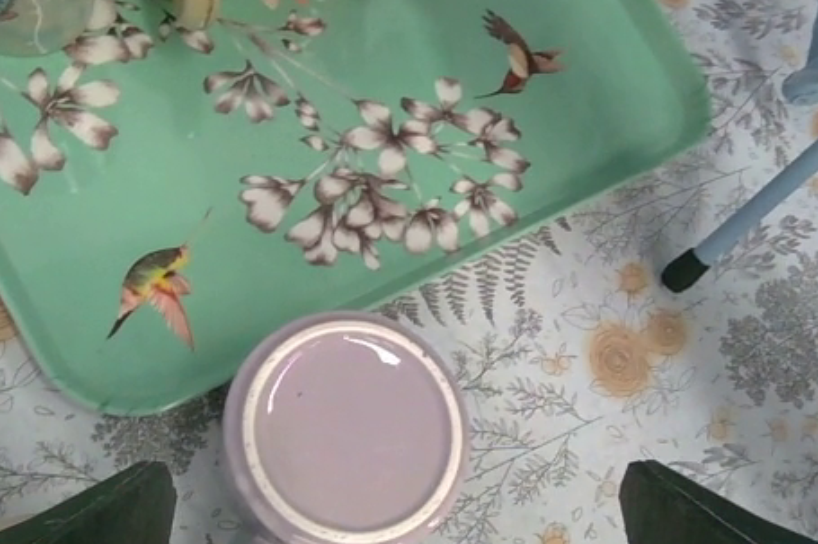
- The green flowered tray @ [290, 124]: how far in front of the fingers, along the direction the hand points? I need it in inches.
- 11.6 in
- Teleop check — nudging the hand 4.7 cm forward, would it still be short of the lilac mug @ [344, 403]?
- Yes
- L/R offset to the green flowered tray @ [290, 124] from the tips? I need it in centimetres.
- Left 6.6 cm
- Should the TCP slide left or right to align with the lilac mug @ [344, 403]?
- Left
